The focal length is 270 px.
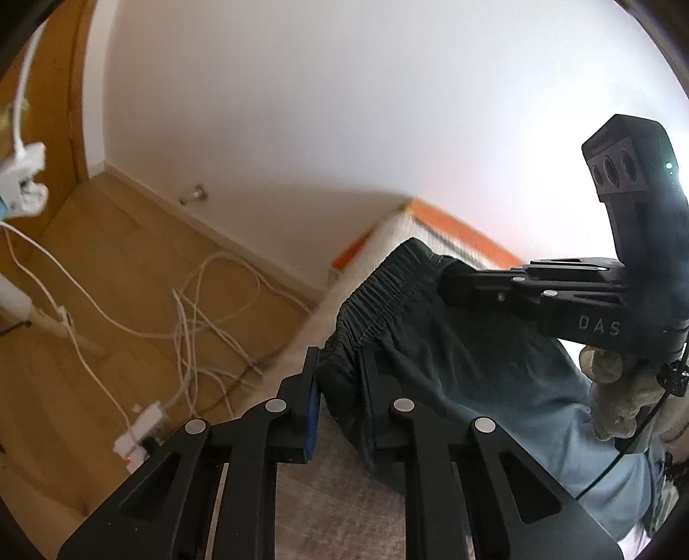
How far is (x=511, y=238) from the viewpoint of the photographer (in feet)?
1.237

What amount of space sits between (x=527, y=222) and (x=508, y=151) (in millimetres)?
120

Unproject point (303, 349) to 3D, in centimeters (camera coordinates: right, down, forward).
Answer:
(-2.6, 4.2, 17.4)

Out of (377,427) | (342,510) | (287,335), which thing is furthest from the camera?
(287,335)

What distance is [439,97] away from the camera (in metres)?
0.294

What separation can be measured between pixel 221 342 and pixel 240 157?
392mm

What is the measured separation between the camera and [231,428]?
6.5 centimetres

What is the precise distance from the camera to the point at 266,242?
1.978 ft

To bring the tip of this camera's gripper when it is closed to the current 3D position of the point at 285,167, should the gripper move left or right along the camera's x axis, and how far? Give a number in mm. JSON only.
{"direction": "left", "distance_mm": 107}

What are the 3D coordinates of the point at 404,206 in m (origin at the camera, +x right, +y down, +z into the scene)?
(0.099, -0.127, 0.399)

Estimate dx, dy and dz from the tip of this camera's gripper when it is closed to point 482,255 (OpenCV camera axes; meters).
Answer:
(0.197, -0.078, 0.202)

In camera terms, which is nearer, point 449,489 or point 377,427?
point 449,489

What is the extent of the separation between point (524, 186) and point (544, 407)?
326mm

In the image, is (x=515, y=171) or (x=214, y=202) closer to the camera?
(x=515, y=171)

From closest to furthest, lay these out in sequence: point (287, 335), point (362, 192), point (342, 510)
point (342, 510) → point (362, 192) → point (287, 335)

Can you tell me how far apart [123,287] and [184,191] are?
309mm

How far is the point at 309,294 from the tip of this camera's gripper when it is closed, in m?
0.522

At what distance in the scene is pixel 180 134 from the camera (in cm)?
49.5

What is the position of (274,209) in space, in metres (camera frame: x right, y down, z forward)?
(-0.143, -0.166, 0.537)

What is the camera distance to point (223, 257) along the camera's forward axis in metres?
0.647

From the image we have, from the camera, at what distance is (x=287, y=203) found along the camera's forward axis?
0.517 m

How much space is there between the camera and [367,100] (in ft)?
1.111

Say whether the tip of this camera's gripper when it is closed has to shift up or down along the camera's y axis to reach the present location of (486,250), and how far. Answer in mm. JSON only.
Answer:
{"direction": "up", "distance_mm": 90}

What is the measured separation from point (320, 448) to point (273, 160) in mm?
491

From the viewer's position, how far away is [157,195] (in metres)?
0.660

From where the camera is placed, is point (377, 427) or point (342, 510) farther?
point (342, 510)

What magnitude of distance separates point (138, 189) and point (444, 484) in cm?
103.4
